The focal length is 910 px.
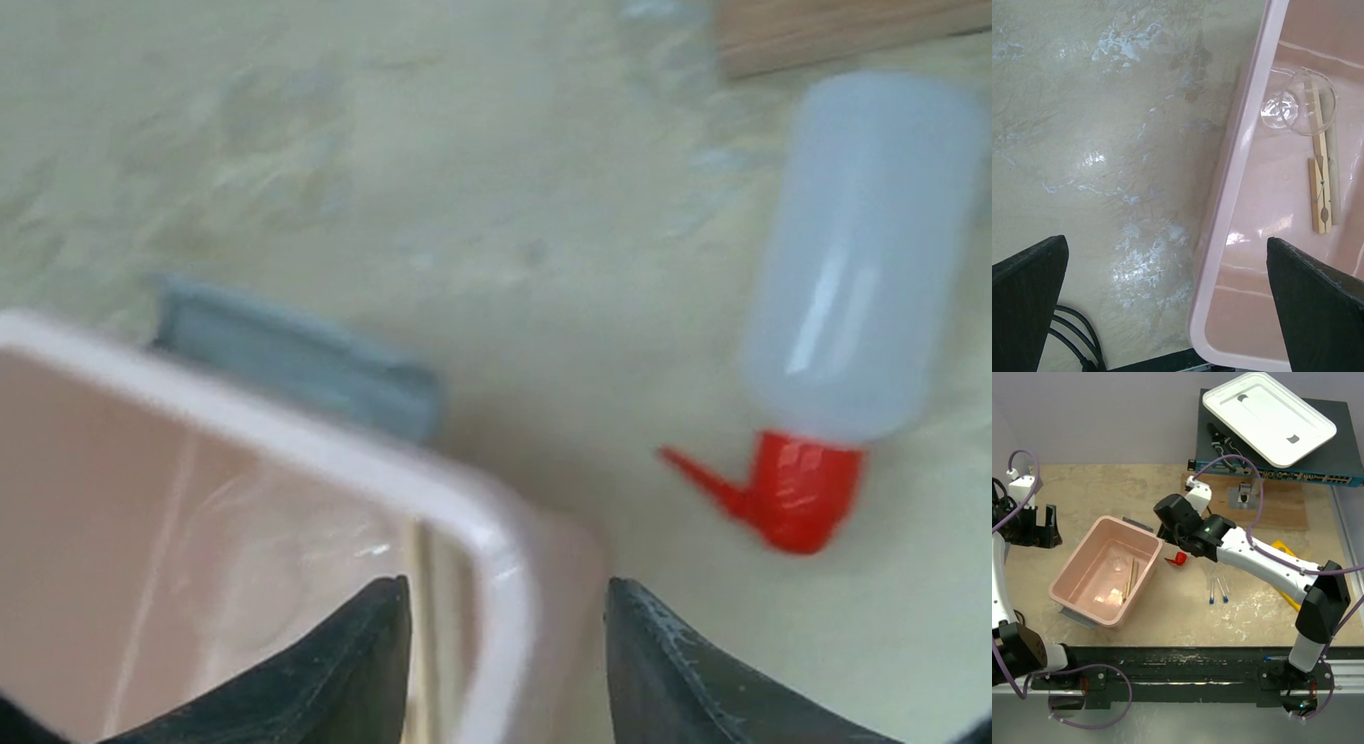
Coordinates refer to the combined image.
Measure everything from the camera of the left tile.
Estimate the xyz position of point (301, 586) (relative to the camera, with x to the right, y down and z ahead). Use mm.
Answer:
(-86, 95, 398)

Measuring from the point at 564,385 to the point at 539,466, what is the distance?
0.110 ft

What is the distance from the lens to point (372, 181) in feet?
1.317

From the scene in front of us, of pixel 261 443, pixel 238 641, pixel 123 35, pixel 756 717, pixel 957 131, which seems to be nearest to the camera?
pixel 756 717

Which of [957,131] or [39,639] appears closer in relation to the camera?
[957,131]

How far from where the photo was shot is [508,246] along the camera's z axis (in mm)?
373

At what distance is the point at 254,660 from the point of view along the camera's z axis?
40.5 centimetres

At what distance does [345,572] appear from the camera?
390 mm

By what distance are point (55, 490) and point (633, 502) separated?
0.211 m

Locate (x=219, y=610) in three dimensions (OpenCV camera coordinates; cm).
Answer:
(-12.7, 10.9, 41.5)

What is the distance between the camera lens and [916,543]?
301 millimetres

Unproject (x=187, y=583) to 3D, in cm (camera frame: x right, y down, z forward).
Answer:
(-13.6, 9.3, 40.0)

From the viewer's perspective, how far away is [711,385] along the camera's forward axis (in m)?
0.334

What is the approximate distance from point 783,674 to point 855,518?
0.200ft

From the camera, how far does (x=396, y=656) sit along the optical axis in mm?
130

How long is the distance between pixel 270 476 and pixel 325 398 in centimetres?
17.5

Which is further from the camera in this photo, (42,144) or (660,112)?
(42,144)

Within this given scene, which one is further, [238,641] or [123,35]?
[123,35]

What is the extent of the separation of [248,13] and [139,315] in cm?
15.6

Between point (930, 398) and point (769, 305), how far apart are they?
7.2cm

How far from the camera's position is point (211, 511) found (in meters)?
0.404

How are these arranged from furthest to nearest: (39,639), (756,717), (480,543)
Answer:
(39,639), (480,543), (756,717)

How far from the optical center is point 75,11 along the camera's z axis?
0.488 metres
